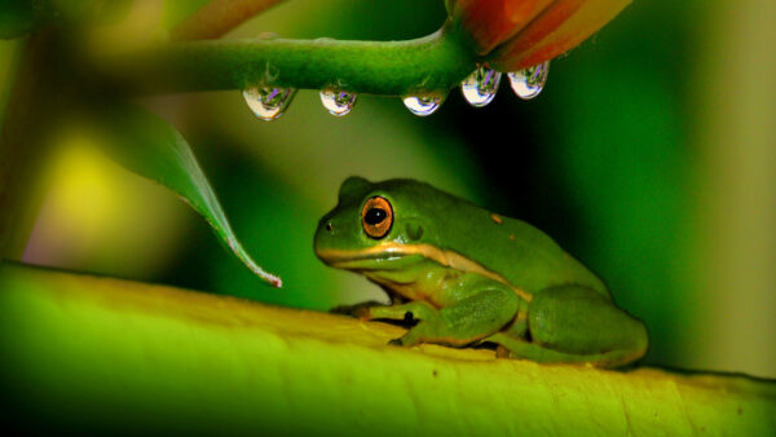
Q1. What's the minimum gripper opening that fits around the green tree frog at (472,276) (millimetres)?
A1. Close to 16 millimetres.

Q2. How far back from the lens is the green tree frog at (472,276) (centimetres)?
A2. I'd say 16 centimetres.

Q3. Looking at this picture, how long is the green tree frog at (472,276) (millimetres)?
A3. It's about 41 millimetres long.

